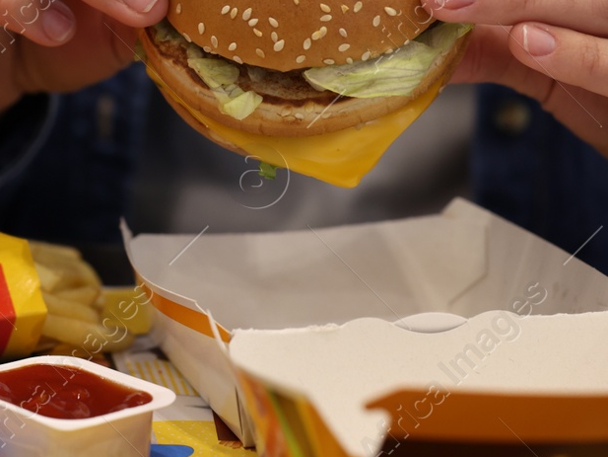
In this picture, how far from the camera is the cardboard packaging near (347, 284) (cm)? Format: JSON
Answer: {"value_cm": 51.1}
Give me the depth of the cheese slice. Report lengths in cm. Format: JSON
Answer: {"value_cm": 49.4}
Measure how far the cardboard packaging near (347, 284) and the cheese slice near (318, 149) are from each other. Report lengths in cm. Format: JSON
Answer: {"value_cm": 4.7}
